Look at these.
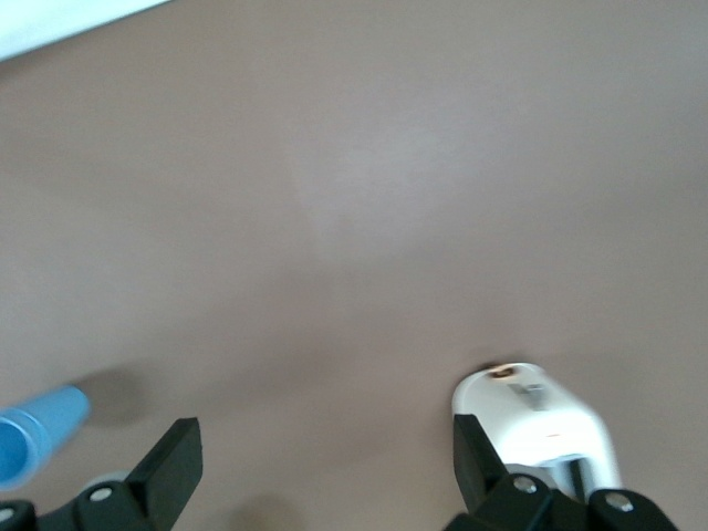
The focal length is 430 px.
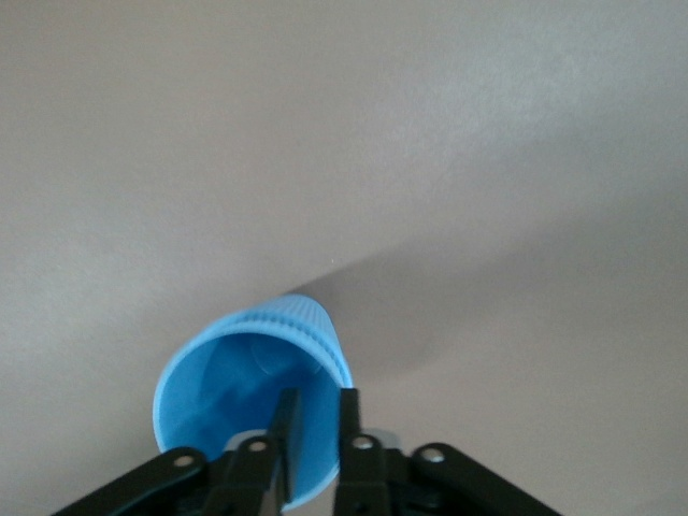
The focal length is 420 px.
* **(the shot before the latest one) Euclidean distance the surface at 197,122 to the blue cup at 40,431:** 41.7 centimetres.
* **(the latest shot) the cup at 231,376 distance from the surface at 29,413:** 18.4 centimetres.
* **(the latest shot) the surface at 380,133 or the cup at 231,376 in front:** The cup at 231,376.
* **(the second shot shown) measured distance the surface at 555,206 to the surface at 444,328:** 11.1 centimetres.
